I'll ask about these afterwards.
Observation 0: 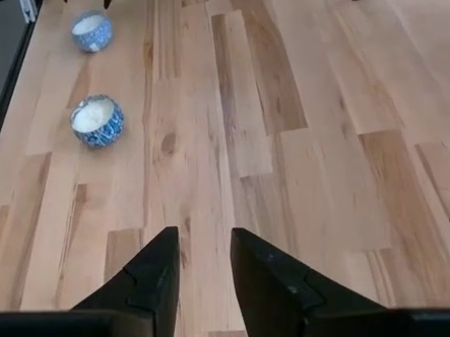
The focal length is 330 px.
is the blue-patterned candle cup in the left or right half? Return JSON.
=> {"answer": "left"}
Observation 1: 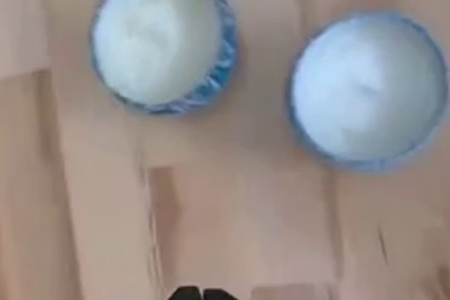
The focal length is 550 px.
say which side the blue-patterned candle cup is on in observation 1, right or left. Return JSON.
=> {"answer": "right"}
